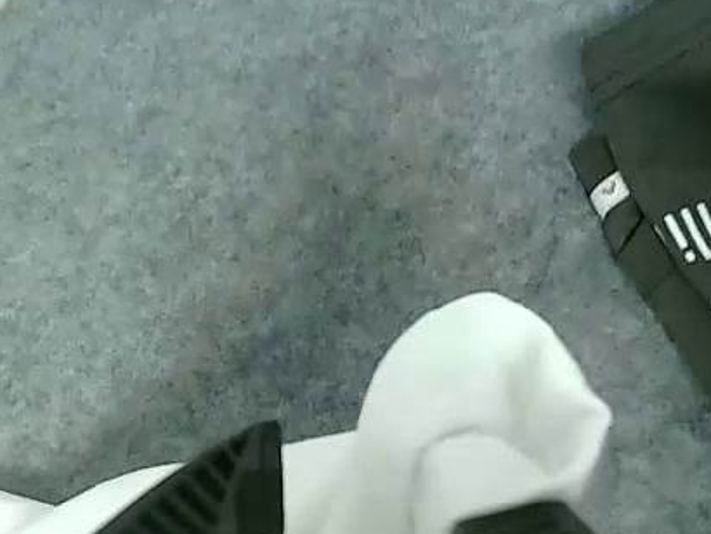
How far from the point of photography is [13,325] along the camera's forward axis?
25.0cm

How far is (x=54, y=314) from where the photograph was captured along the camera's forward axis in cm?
25.1

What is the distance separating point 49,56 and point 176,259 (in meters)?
0.081

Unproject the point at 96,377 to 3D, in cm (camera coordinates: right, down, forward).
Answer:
(-8.3, 3.5, 24.8)

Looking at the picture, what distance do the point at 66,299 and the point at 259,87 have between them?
94mm

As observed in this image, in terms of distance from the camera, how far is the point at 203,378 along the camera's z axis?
250 mm

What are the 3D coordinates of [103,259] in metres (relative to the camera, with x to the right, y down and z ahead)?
(-0.082, -0.003, 0.254)

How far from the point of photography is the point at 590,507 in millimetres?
250

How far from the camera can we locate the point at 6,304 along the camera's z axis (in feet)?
0.822

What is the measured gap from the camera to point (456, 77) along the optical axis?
10.52 inches

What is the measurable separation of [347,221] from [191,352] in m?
0.066

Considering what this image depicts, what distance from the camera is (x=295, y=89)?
0.264 metres

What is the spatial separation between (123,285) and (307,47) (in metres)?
0.099

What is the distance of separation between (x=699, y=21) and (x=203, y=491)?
0.231 m

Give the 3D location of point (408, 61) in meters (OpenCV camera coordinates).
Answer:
(0.017, -0.068, 0.267)

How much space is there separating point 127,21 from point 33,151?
0.053 metres

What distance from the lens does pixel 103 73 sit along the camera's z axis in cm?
26.2

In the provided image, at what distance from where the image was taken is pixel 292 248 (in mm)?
257
